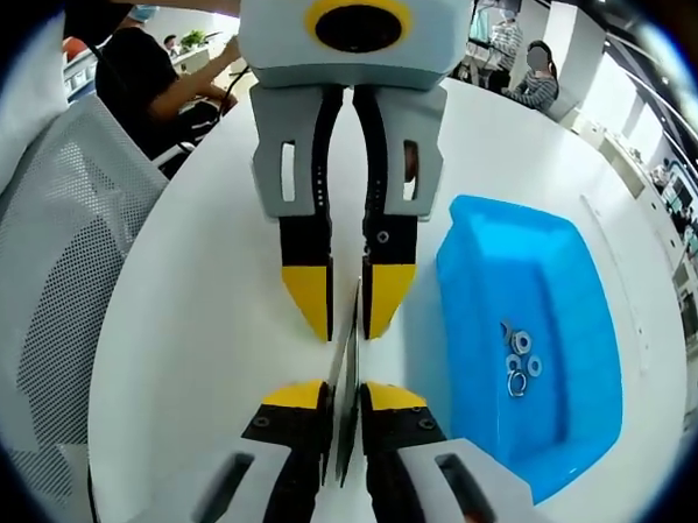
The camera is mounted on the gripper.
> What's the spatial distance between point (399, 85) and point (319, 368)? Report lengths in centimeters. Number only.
14.1
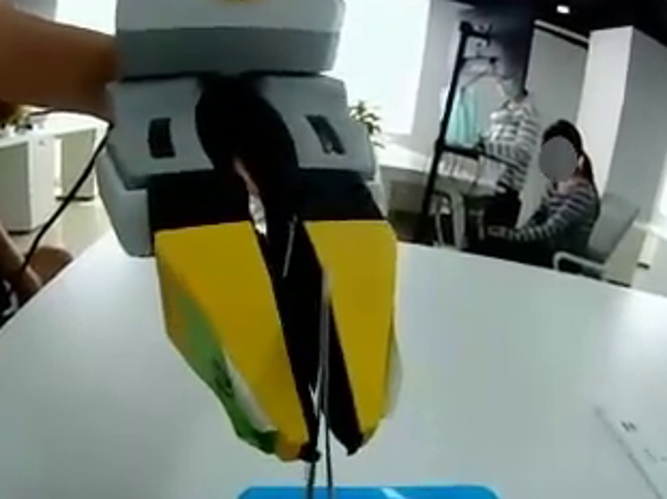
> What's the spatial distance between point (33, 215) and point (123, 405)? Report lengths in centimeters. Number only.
328.5
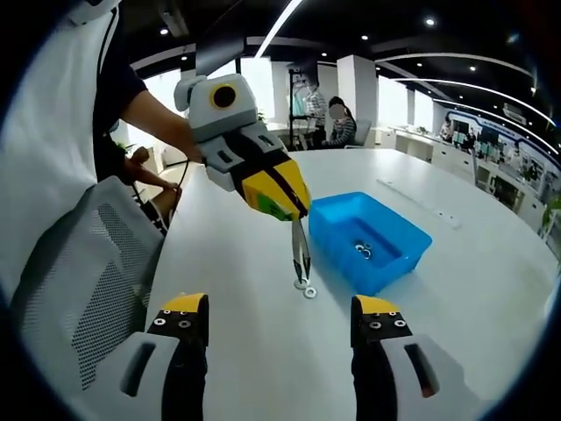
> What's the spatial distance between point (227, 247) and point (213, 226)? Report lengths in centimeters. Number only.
7.5
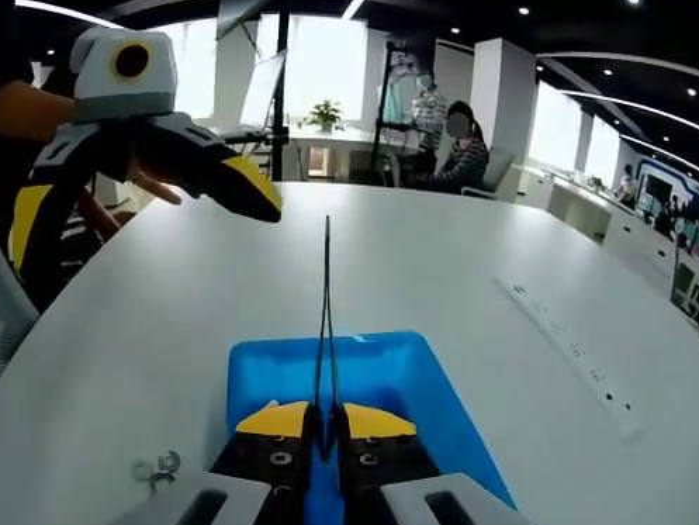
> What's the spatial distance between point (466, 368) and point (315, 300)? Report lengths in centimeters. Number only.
15.9
